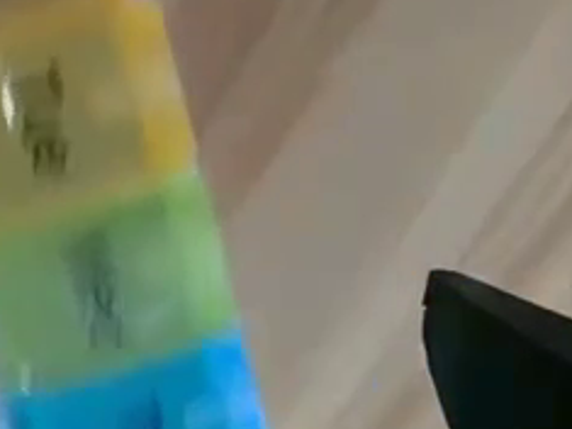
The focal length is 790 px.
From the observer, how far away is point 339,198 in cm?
17.8

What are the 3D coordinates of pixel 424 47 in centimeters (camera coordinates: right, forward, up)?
(2.9, 17.4, 3.6)

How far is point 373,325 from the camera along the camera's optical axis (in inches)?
7.49

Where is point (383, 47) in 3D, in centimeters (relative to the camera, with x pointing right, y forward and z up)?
(2.0, 17.1, 3.5)

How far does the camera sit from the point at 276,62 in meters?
0.164

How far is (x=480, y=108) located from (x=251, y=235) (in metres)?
0.058

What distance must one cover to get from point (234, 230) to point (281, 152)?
0.064 ft

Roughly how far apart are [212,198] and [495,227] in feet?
0.221

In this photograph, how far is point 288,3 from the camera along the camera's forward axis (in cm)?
16.2

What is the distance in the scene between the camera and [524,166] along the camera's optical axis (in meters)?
0.191

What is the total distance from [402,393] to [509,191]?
2.10 inches

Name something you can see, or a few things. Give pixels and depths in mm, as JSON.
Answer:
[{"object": "organiser", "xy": [52, 188], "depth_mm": 127}]

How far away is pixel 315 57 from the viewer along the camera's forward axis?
0.167m

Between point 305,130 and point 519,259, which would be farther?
point 519,259

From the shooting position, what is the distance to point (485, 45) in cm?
17.9

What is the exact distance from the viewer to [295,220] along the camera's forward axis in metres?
0.176
